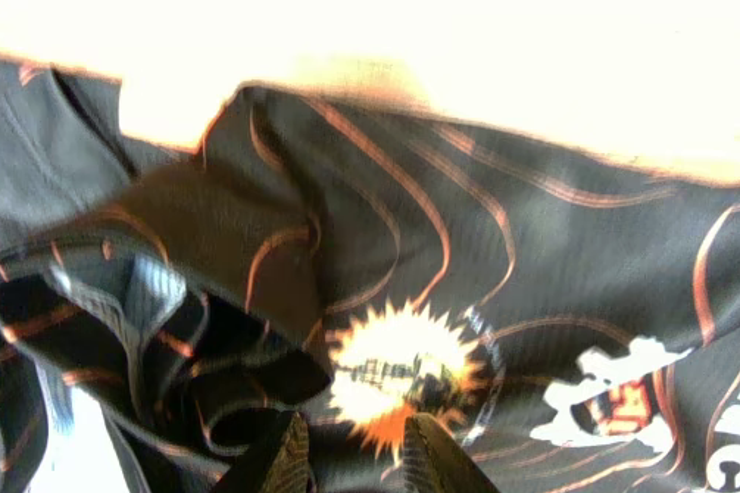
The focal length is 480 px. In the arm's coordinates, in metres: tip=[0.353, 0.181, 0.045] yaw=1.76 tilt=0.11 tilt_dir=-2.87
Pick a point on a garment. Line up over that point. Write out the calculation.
Garment: pixel (381, 267)
Spot straight below the gripper: (354, 368)
Offset right in the picture ≈ 0.006 m
Offset up in the picture ≈ 0.023 m
Picture right, in the arm's axes = (cos(yaw), sin(yaw)) = (cos(1.76), sin(1.76)) = (-0.188, 0.982)
Picture up, in the arm's axes = (-sin(yaw), cos(yaw)) = (-0.982, -0.188)
Move = offset right * picture right + offset up * picture up = 0.006 * (-0.188, 0.982) + 0.023 * (-0.982, -0.188) = (-0.024, 0.002) m
New position = tip + move = (0.353, 0.181) + (-0.024, 0.002) = (0.329, 0.183) m
Length of the move = sqrt((-0.024)^2 + 0.002^2) = 0.024 m
Lined up before the move (within 0.02 m)? 0.024 >= 0.02, so no
